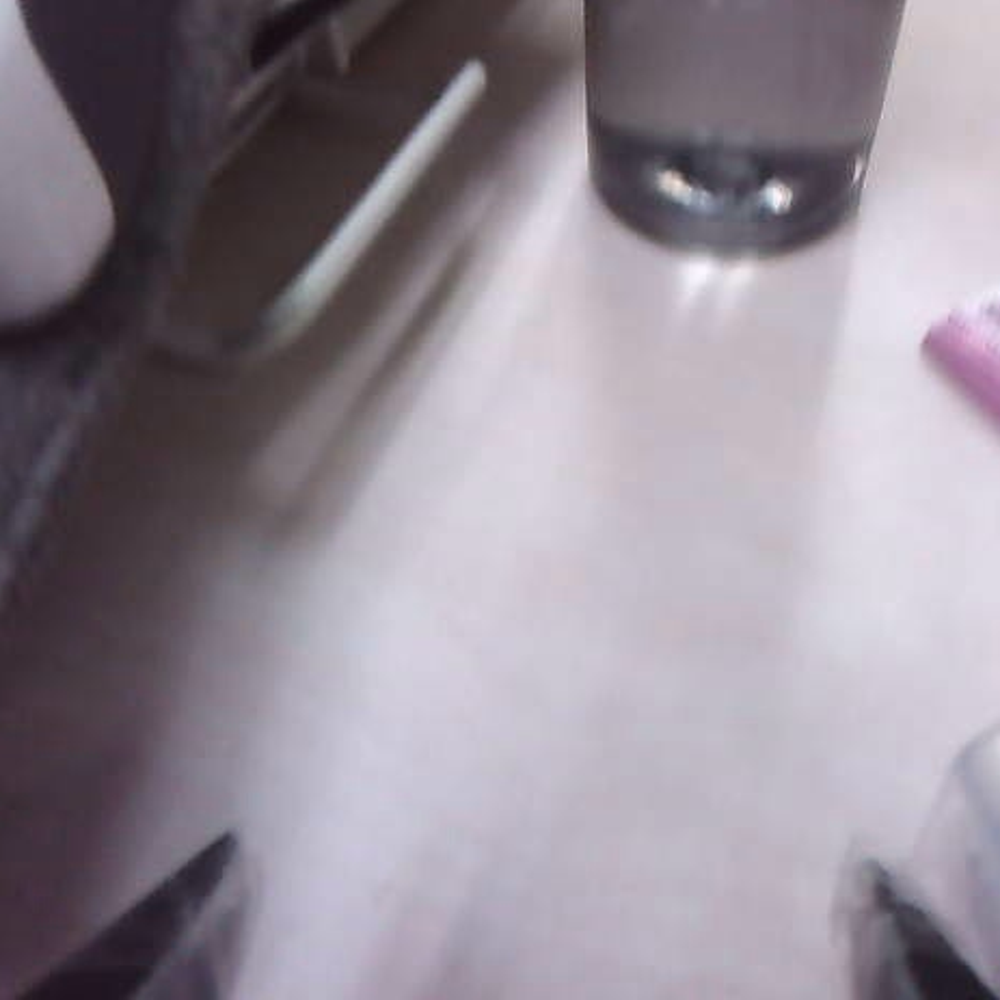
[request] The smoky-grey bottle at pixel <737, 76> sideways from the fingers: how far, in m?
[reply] 0.028 m right
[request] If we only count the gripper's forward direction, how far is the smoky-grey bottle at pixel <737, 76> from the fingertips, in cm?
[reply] 15.6 cm
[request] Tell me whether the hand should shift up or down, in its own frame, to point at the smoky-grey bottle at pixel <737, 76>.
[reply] up
